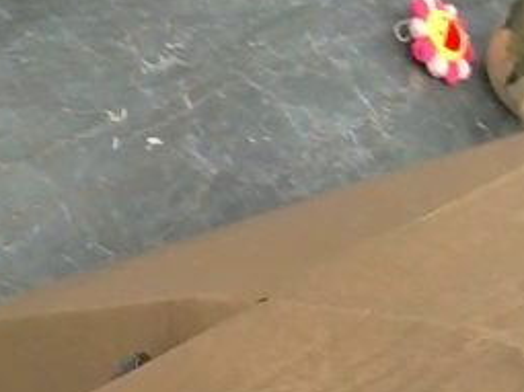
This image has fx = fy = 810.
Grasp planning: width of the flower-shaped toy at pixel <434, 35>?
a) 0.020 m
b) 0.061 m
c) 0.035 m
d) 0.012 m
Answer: b
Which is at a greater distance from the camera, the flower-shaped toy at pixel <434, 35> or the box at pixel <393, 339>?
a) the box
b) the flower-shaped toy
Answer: b
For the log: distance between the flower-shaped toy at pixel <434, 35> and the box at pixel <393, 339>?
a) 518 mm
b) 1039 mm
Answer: a
